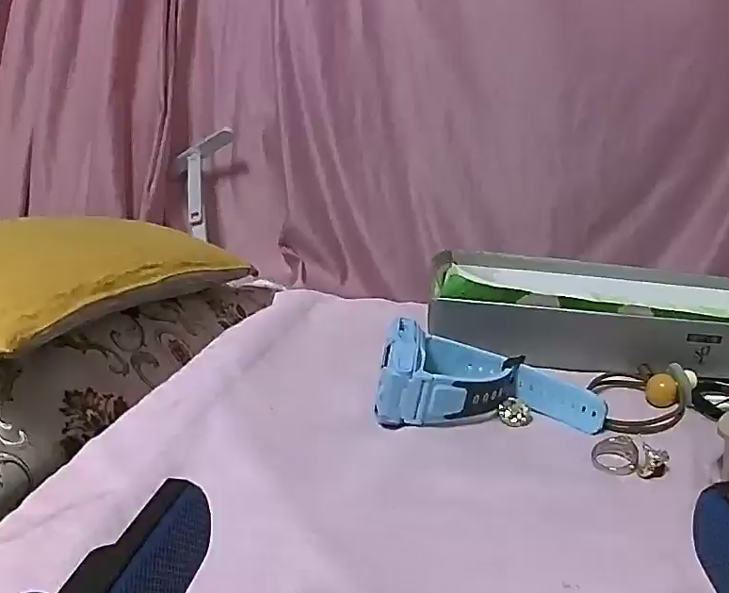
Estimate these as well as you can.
Query: Find out if the point at column 417, row 417 is farther than 41 centimeters from the camera
Result: no
Query: In terms of distance to the camera, which is greater: the point at column 355, row 74 or the point at column 558, row 422?
Result: the point at column 355, row 74
Query: Compute the norm of the vector from the point at column 558, row 422 to the point at column 355, row 74.
Result: 123.3 centimeters
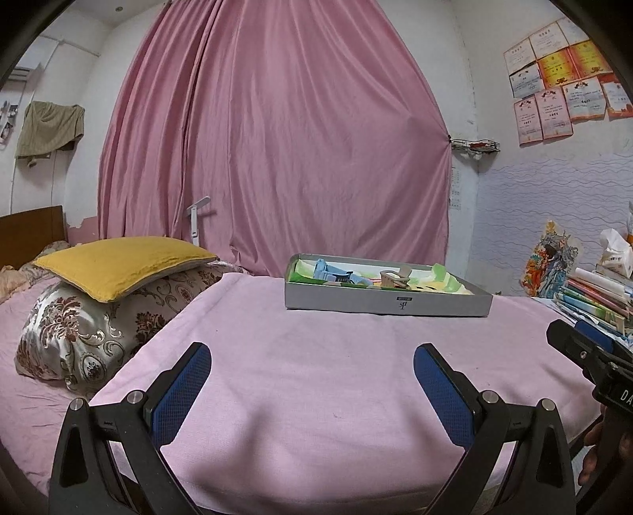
Query: Find out if the point at column 328, row 195 is farther than 300 centimeters from the camera
Result: no
Query: In terms of distance to the camera, which is greater: the point at column 512, row 312 or the point at column 438, row 128?
Result: the point at column 438, row 128
Query: Compute the norm of the vector from the point at column 217, row 149 to the point at column 438, row 128.
Result: 131.9 centimeters
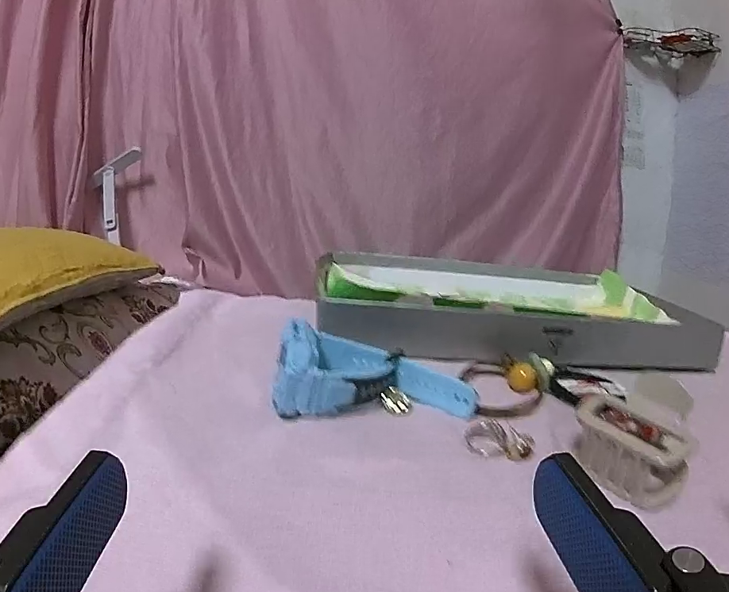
Query: Find out if the point at column 140, row 460 is farther than 10 centimeters from the camera
Result: yes
Query: In terms of distance to the camera, which is greater: the point at column 606, row 244 or the point at column 101, row 496?
Result: the point at column 606, row 244
Query: Compute the norm of the vector from the point at column 606, row 244 to the point at column 180, row 243.
Result: 126.3 centimeters
